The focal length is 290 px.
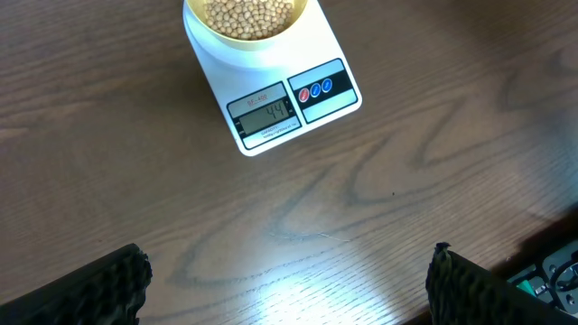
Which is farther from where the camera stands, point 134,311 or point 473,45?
point 473,45

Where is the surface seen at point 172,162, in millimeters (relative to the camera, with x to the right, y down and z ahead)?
(-131, -1, 324)

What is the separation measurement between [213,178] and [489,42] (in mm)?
392

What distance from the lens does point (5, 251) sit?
0.975ft

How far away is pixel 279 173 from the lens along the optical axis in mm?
335

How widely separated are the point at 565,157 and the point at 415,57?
0.23m

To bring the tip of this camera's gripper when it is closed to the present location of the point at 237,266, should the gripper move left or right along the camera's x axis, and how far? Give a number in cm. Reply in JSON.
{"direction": "left", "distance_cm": 5.8}

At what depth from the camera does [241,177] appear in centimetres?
33.0

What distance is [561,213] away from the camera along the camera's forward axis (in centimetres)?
36.6

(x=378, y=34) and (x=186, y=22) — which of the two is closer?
(x=186, y=22)

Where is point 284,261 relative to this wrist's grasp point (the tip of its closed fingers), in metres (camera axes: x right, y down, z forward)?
(-0.006, 0.075, 0.230)

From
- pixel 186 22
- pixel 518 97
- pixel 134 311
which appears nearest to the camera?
pixel 134 311

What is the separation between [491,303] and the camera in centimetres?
6.7

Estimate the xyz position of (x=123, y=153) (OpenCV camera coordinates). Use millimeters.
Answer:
(-184, -10, 319)

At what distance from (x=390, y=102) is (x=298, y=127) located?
122 mm

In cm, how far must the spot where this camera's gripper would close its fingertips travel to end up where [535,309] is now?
6.2

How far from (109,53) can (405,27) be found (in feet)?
1.17

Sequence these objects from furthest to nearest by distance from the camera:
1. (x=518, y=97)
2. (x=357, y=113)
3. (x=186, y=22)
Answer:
(x=518, y=97)
(x=357, y=113)
(x=186, y=22)

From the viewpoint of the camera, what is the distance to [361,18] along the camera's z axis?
0.36 m

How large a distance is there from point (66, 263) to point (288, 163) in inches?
10.06

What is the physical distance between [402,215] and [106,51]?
1.276 feet

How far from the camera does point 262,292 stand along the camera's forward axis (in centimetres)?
31.9

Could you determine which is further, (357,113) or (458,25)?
(458,25)

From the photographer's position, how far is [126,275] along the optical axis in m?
0.08

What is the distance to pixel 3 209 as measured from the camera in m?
0.30

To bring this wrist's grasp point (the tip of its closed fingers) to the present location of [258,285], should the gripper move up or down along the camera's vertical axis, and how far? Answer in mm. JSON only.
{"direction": "down", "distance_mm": 100}

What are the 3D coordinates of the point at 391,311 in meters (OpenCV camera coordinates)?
(0.114, 0.169, 0.332)
